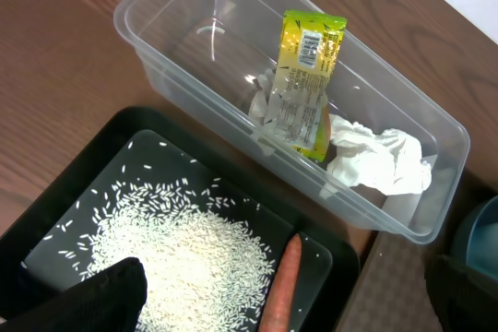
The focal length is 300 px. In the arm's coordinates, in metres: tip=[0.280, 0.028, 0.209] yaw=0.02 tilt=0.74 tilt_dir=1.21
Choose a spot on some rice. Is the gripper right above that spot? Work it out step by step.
Rice: at (180, 249)
Going straight down, the gripper lands at: (212, 245)
Gap right in the picture ~ -0.029 m
Gap up in the picture ~ -0.004 m
Picture right, in the arm's axes = (cos(yaw), sin(yaw)) = (cos(0.02), sin(0.02)) = (1.000, 0.020)
Picture up, in the arm's axes = (-sin(yaw), cos(yaw)) = (-0.020, 1.000)
Move = gap right * picture right + gap up * picture up = -0.029 * (1.000, 0.020) + (-0.004) * (-0.020, 1.000) = (-0.029, -0.005) m
Goal = tip + move = (0.280, 0.028) + (-0.029, -0.005) = (0.251, 0.023) m
Distance to move = sqrt((-0.029)**2 + (-0.005)**2) = 0.029 m
Lined up (within 0.02 m)? 0.029 >= 0.02, so no
